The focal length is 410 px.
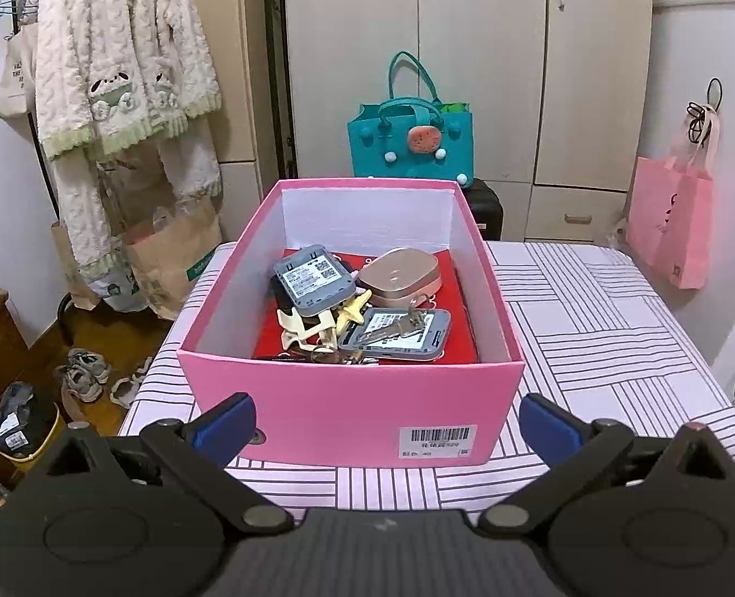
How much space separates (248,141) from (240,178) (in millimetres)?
138

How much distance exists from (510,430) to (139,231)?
4.028 feet

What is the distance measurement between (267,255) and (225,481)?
1.237 ft

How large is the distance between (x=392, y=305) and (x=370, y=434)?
0.17 m

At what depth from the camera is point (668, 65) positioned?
81.9 centimetres

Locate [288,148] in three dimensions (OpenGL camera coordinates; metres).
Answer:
(-0.243, 0.460, -1.201)

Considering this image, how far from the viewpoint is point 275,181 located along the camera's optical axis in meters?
1.39

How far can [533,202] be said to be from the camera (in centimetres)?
119.5

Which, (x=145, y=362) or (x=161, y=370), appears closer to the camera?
(x=161, y=370)

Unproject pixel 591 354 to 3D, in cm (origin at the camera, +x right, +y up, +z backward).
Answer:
(22.8, -5.7, -37.7)

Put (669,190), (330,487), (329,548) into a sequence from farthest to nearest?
(669,190) > (330,487) > (329,548)

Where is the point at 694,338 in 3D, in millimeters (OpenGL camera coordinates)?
(792, -96, -775)

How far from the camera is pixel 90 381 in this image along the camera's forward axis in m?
1.15

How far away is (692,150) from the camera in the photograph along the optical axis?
72.0 centimetres

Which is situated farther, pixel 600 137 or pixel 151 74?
pixel 600 137

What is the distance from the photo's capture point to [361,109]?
3.325 ft

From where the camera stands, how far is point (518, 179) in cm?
115.5

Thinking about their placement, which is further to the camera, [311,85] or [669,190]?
[311,85]

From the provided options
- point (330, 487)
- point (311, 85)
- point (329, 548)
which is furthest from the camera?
point (311, 85)

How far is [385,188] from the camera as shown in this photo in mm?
461

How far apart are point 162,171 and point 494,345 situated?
1.34 m

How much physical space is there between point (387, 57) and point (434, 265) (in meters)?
0.83

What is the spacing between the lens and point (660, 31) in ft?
2.67
